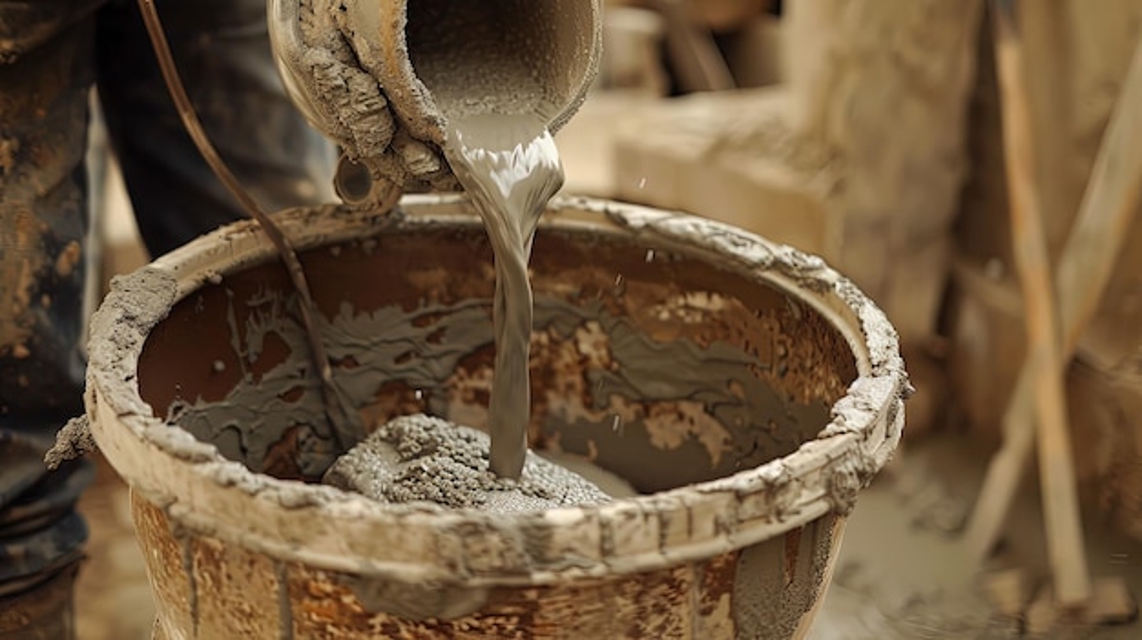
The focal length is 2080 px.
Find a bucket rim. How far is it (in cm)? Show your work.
Position in the image: (480, 531)
Opposite edges: (93, 422), (896, 429)
Span in pixels = √((896 − 93)² + (429 − 422)²) = 803 px
Actual span ≈ 37.0 cm
Distance = focal length × actual span / span in pixels = 2080 × 37.0 / 803 = 95.8 cm
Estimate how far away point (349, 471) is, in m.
1.180
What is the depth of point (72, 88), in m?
1.268
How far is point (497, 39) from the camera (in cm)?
119.2
